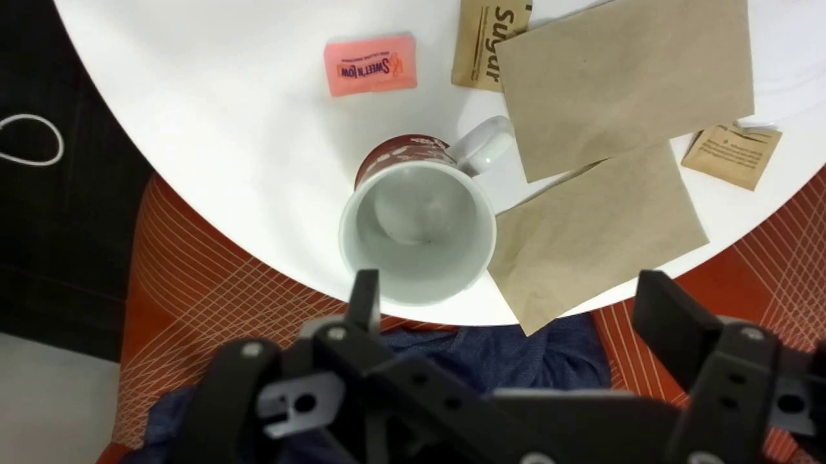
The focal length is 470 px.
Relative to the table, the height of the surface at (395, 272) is 4.4 cm.
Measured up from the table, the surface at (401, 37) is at 0.0 cm.
